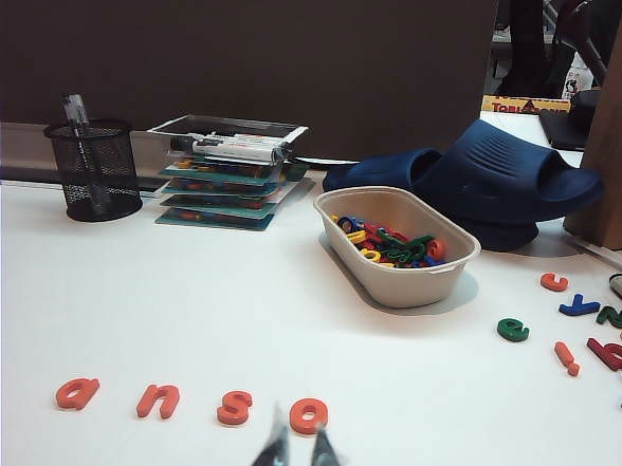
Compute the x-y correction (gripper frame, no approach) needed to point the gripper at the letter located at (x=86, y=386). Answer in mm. 164 millimetres left; 160 millimetres down.
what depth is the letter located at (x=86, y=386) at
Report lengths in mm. About 318 millimetres.
